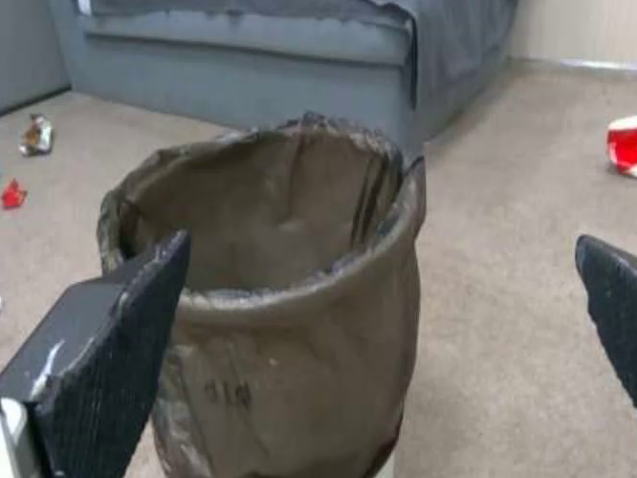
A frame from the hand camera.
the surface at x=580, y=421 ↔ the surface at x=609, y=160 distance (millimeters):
623
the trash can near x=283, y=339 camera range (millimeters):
290
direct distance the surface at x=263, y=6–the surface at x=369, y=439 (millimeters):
910
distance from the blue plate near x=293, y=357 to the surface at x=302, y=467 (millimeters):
can't see any blue plate
